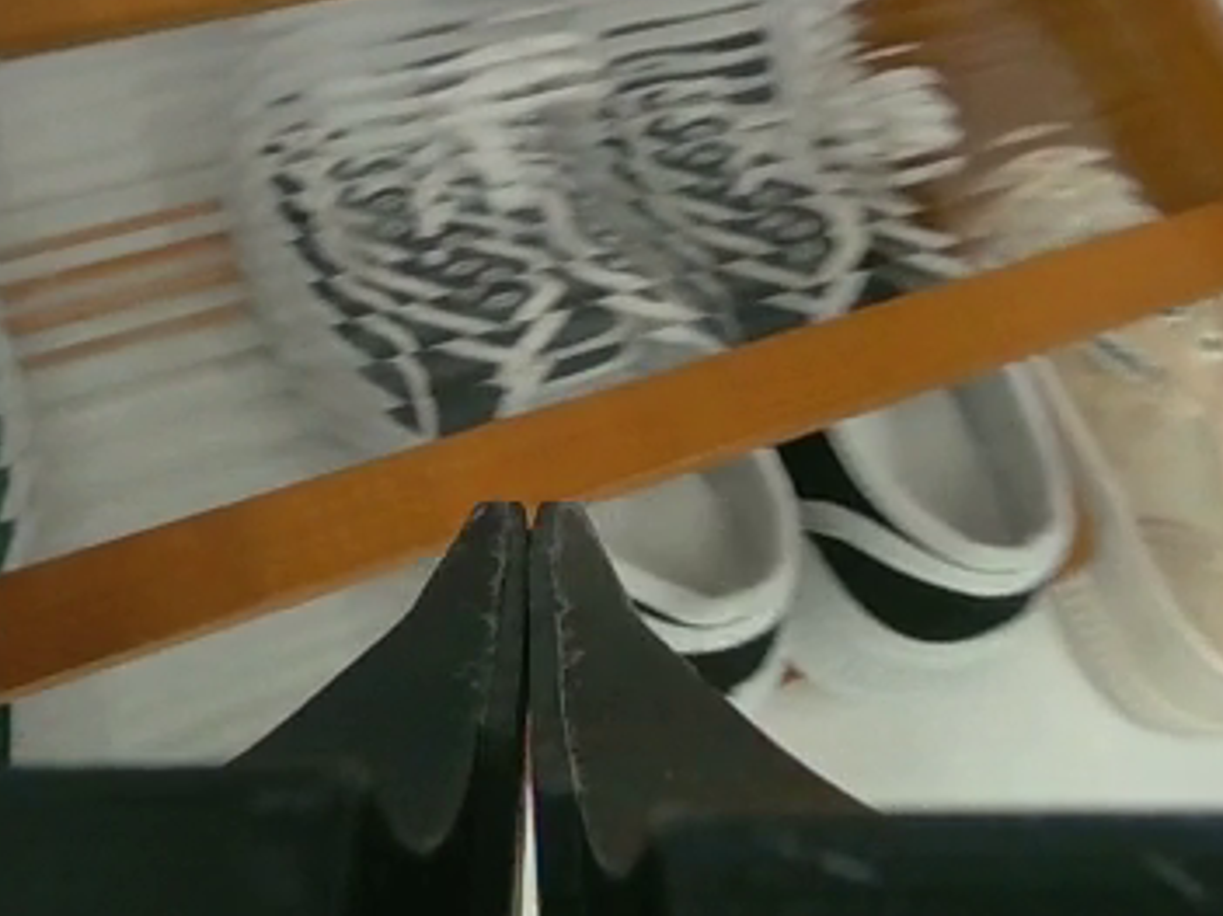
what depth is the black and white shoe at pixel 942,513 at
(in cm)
33.1 cm

